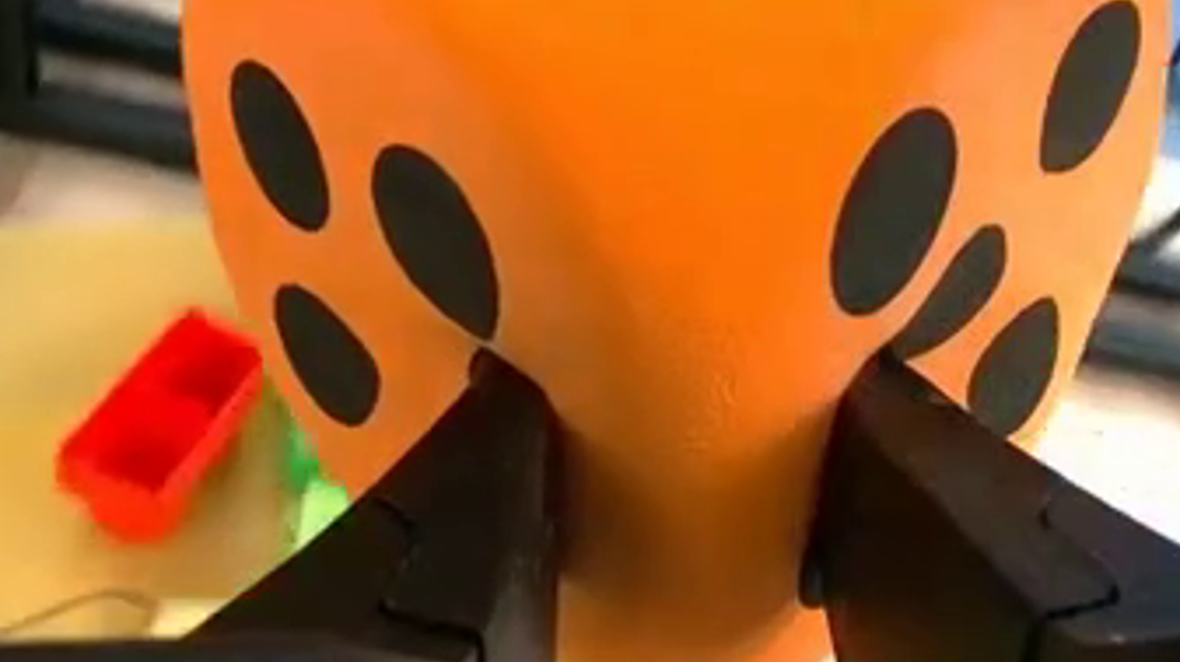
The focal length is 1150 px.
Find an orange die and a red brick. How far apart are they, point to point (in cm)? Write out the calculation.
Orange die: at (674, 190), depth: about 7.9 cm
Red brick: at (155, 415), depth: about 33.8 cm
Offset in the image plane: about 14.8 cm
Depth offset = 33.8 - 7.9 = 25.9 cm
Straight-line distance = sqrt(offset in the image plane^2 + depth offset^2) = sqrt(14.8^2 + 25.9^2) = 29.8 cm
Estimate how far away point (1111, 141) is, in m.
0.114
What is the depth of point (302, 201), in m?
0.108
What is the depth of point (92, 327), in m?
0.363
